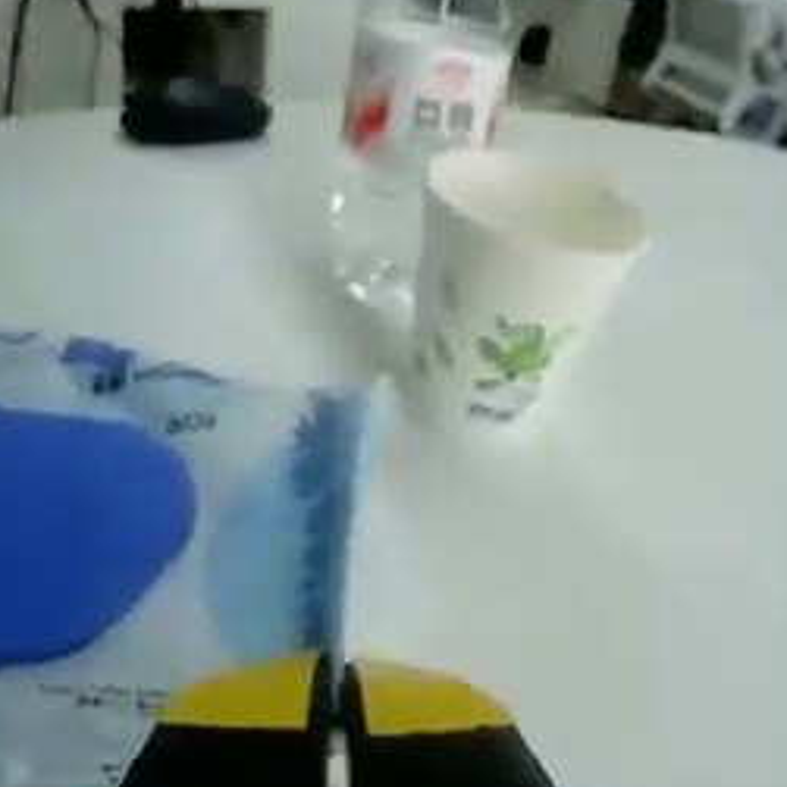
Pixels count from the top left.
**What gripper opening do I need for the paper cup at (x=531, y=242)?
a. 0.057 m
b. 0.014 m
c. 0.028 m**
a

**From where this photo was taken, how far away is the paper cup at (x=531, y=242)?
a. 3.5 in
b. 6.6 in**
b

